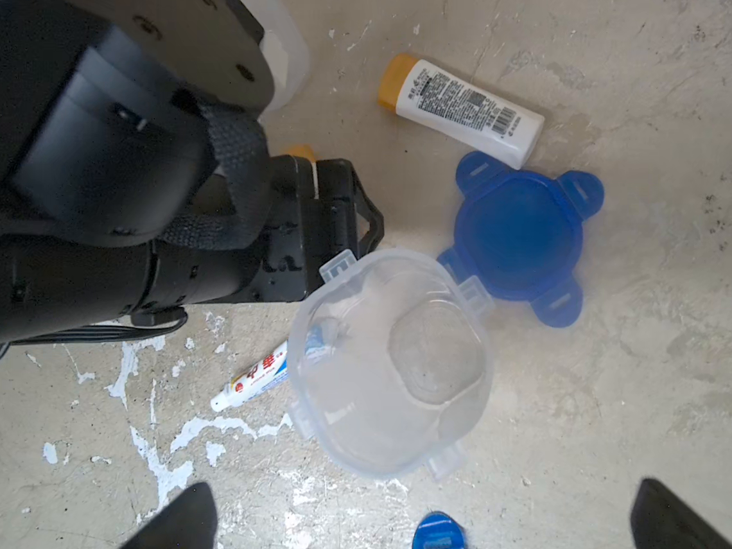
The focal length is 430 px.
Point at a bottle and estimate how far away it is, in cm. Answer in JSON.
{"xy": [425, 94], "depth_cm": 30.7}
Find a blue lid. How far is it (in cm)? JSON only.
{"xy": [523, 211], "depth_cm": 30.0}
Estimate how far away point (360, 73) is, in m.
0.35
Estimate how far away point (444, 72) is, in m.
0.31
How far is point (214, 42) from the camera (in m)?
0.12
